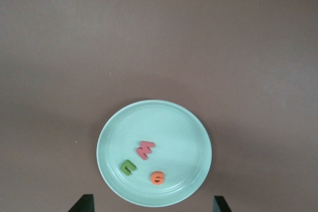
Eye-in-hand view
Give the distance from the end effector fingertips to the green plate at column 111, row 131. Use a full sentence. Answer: The separation between the fingertips and the green plate at column 111, row 131 measures 0.211m.
